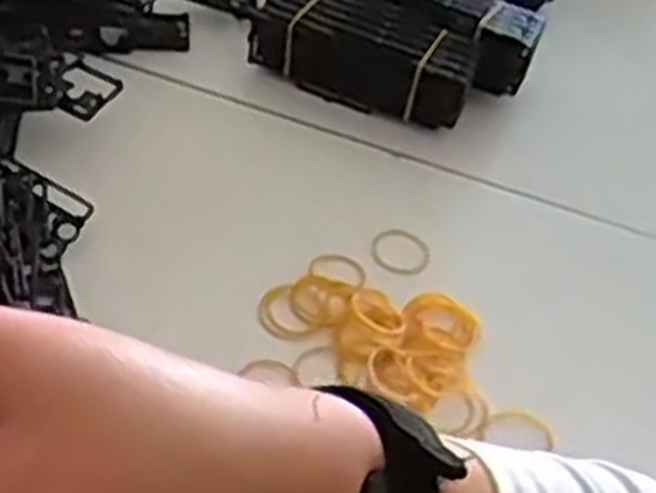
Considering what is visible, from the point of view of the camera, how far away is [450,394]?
0.498 meters

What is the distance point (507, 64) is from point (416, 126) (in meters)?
0.064

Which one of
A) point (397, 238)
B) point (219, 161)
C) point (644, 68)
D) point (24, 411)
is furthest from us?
point (644, 68)

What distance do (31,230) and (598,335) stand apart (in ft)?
1.149

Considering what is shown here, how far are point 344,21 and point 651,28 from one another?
35.2 cm

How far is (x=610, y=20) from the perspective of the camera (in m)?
0.887

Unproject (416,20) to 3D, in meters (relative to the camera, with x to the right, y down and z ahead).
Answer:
(0.049, -0.128, 0.633)

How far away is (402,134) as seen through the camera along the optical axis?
0.627 m

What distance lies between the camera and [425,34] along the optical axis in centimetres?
63.0

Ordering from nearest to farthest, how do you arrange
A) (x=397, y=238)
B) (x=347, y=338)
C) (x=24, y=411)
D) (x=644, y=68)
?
1. (x=24, y=411)
2. (x=347, y=338)
3. (x=397, y=238)
4. (x=644, y=68)

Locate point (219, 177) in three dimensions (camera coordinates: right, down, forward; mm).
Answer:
(-65, -41, 636)

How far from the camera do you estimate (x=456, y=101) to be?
2.052 ft

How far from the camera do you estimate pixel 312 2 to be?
0.629 m

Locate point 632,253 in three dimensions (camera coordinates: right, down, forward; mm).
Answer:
(166, 5, 616)

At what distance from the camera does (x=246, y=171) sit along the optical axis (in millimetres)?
635

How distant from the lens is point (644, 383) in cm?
68.3

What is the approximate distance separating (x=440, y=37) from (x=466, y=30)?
0.69 inches

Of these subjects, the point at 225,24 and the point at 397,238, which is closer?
the point at 397,238

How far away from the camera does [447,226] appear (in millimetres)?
646

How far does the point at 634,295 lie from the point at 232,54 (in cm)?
27.8

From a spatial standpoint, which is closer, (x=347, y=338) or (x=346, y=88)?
(x=347, y=338)

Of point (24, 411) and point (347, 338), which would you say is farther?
point (347, 338)

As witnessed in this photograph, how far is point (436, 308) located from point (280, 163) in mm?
153
